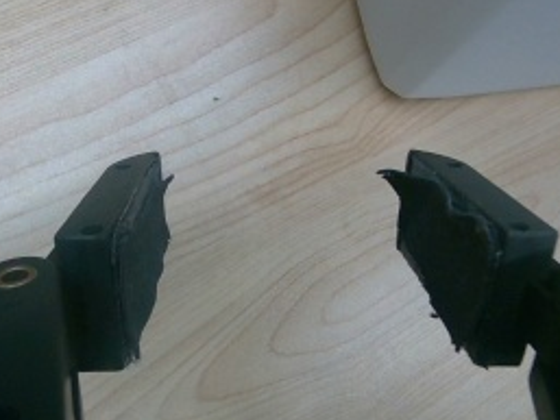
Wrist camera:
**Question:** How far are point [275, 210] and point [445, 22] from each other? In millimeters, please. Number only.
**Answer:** 88

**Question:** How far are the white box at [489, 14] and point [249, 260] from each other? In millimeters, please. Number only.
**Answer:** 115

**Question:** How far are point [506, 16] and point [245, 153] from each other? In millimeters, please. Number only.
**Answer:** 99

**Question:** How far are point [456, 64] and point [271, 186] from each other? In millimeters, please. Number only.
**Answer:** 81

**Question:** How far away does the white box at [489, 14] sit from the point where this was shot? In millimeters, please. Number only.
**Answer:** 146

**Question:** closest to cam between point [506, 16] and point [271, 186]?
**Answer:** point [506, 16]

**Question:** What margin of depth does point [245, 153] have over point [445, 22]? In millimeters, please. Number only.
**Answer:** 31

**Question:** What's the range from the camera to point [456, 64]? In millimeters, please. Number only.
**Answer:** 174

